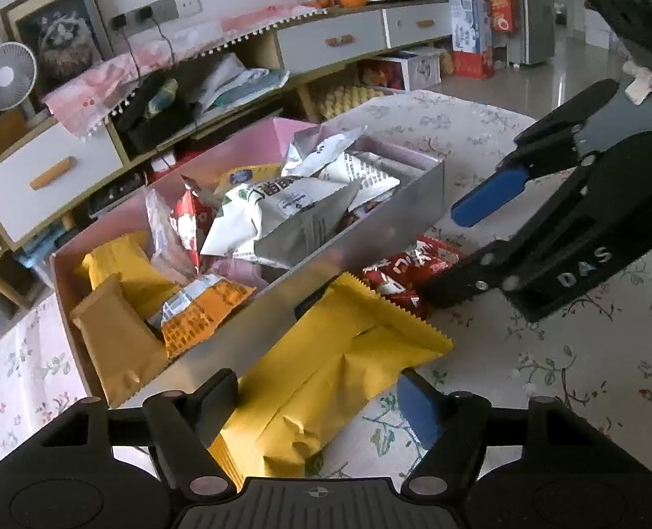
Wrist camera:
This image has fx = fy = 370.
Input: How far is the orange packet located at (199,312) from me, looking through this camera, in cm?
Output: roughly 16.2 centimeters
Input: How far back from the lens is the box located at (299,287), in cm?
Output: roughly 18.3 centimeters
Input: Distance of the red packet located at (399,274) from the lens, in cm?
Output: roughly 18.6 centimeters
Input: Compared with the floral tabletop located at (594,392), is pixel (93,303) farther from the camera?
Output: yes
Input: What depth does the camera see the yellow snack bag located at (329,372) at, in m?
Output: roughly 0.140 meters
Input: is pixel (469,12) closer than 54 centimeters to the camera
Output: no
